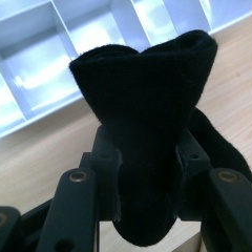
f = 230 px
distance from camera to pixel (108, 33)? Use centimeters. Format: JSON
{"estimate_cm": 24.4}
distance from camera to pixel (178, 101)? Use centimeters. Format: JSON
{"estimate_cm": 7.5}
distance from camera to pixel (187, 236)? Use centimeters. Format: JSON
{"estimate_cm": 28.6}
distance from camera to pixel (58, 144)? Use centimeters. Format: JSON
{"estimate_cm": 23.8}
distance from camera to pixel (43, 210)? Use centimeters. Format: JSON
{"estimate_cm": 6.8}
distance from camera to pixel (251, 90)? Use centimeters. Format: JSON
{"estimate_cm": 30.0}
